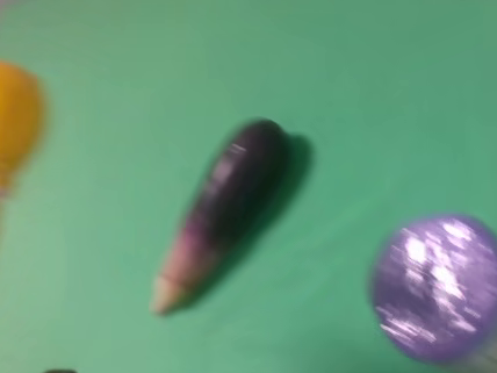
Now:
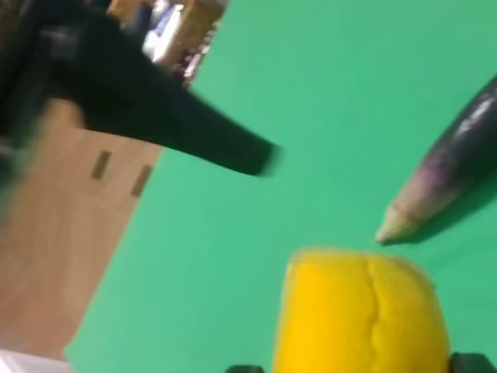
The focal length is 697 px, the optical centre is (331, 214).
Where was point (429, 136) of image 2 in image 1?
[186, 205]
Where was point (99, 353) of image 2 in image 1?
out of view
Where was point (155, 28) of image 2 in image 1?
out of view
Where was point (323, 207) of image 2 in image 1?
[95, 293]
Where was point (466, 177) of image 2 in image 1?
[222, 236]
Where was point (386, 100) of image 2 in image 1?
[141, 178]
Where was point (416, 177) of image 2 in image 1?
[176, 244]
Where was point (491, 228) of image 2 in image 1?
[253, 278]
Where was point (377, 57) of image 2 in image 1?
[127, 139]
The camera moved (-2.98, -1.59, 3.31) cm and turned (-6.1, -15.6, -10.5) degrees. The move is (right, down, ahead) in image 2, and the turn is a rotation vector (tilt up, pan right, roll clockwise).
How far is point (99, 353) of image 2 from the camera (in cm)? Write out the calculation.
Same point in image 1: out of view, so can't triangulate
Depth by eye ~ 85.7 cm
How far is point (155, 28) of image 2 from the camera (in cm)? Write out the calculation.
Same point in image 1: out of view, so can't triangulate
Depth by eye ~ 261.7 cm
